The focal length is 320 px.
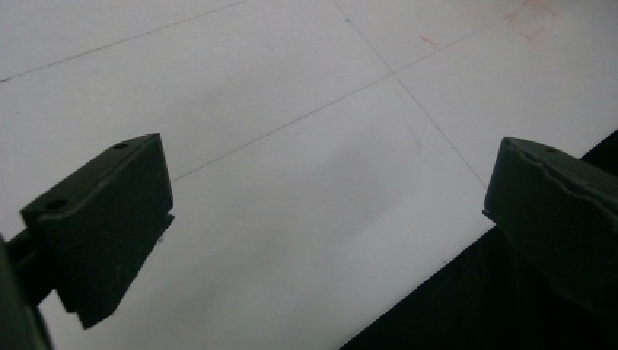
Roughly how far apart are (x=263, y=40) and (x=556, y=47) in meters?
0.216

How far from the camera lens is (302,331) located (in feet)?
0.459

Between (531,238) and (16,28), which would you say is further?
(16,28)

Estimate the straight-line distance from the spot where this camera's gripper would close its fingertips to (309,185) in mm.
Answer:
59

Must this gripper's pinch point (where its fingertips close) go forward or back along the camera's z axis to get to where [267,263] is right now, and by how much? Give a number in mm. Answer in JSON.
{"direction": "forward", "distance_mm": 41}

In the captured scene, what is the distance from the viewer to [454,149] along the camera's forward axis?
0.188 m

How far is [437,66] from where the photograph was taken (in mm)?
210

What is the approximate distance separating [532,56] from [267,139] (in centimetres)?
20.4

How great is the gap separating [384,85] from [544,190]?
0.142m

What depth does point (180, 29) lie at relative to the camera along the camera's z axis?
0.623ft

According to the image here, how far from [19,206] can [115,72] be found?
0.081 m

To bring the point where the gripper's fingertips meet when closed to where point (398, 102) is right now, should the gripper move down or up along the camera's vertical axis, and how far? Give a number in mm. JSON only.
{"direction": "up", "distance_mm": 40}

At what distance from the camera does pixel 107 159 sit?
2.81 inches

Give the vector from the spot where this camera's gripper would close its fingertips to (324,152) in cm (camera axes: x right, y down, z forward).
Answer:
(0.4, -0.8, 6.6)

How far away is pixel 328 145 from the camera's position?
176 mm

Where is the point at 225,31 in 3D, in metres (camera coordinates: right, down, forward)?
(-0.052, -0.089, 0.195)

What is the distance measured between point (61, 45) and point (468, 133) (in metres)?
0.241

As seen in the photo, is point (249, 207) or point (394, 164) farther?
point (394, 164)

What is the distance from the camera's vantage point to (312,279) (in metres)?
0.149

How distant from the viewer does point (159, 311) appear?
0.135m

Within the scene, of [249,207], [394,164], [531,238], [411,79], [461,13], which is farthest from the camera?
[461,13]

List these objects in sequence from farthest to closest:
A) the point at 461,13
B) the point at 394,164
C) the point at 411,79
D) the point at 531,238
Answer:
the point at 461,13
the point at 411,79
the point at 394,164
the point at 531,238

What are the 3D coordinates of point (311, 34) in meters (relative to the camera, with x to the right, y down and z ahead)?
(0.001, -0.091, 0.204)

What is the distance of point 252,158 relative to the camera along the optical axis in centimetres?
16.7

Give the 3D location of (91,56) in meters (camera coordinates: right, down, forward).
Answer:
(-0.121, -0.066, 0.175)

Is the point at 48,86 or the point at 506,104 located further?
the point at 506,104

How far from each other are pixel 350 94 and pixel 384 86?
0.023 m
